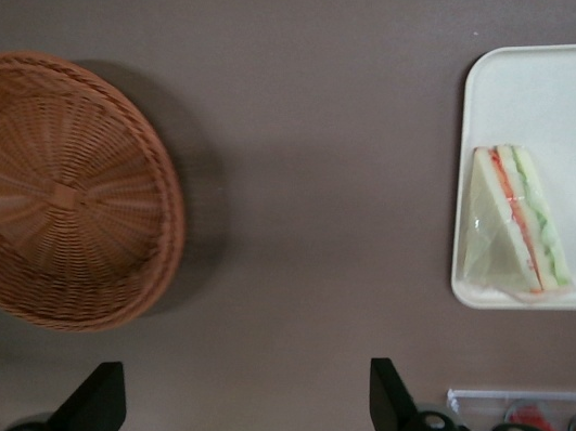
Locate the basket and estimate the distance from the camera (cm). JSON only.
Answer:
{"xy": [61, 188], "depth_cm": 47.1}

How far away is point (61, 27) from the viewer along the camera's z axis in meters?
0.44

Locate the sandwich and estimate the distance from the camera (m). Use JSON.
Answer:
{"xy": [512, 221], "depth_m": 0.410}

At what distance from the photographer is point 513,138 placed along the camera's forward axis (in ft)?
1.32

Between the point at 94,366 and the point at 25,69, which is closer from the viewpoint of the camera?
the point at 25,69

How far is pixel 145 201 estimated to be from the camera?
0.46 meters

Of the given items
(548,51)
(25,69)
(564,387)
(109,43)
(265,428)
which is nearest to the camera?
(548,51)

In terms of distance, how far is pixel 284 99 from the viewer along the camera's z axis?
42.5cm

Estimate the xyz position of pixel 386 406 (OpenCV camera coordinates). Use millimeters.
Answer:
(31, 59, 128)

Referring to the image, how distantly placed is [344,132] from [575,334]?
0.34 m

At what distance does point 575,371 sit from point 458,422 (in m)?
0.48

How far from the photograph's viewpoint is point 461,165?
1.370ft

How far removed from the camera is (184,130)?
44.9cm

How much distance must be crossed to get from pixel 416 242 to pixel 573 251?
0.535 ft

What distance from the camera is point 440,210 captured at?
436 mm

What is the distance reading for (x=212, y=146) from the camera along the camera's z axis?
450 millimetres

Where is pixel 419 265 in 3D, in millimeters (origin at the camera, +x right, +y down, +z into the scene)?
(145, 56, 457)

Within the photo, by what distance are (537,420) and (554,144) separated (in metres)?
0.32

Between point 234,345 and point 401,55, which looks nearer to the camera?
point 401,55
